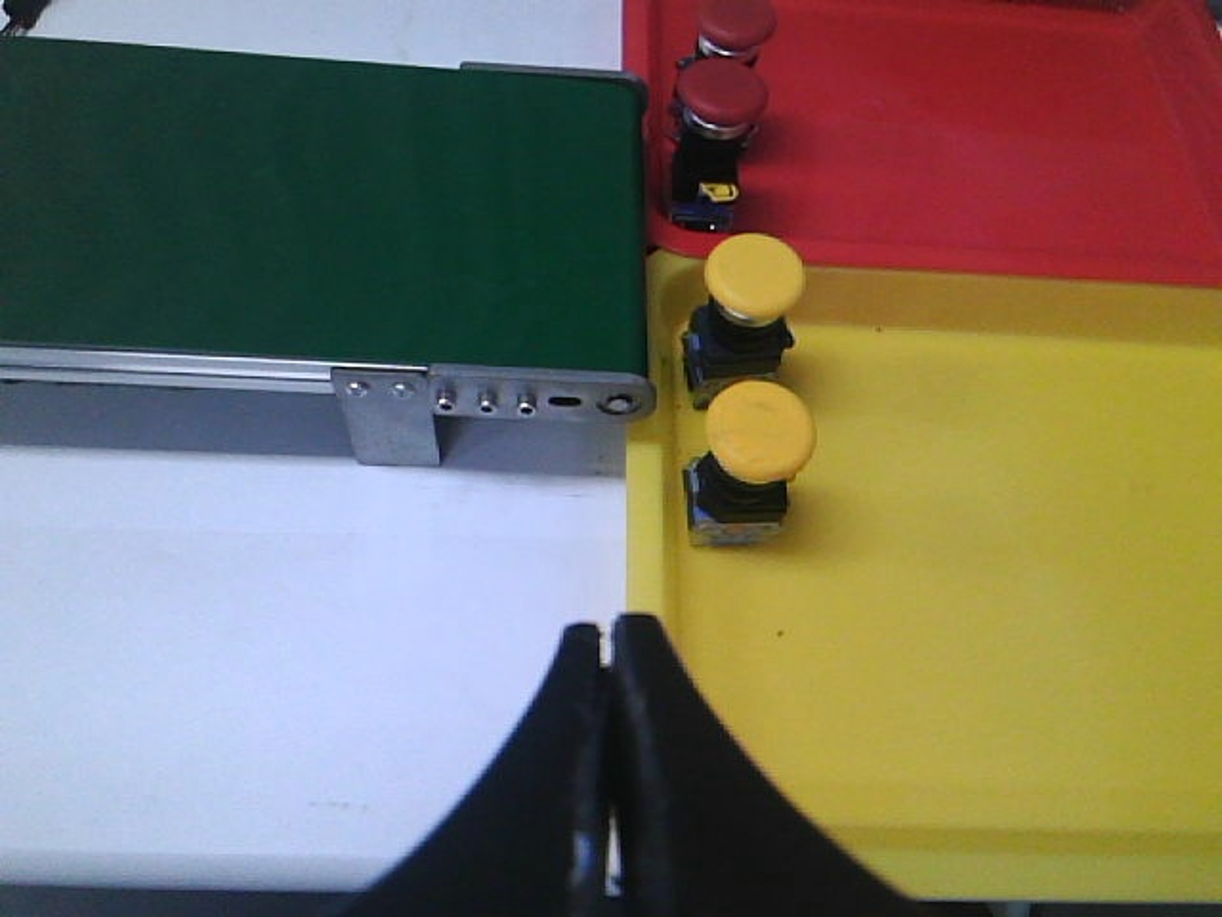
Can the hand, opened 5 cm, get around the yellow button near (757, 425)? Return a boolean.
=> True
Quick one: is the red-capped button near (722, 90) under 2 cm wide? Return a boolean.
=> False
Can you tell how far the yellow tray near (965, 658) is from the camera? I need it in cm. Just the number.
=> 35.8
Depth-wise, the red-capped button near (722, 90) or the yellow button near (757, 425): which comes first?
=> yellow button
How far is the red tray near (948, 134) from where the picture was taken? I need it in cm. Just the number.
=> 49.9
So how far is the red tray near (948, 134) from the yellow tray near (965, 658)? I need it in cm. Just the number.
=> 28.4
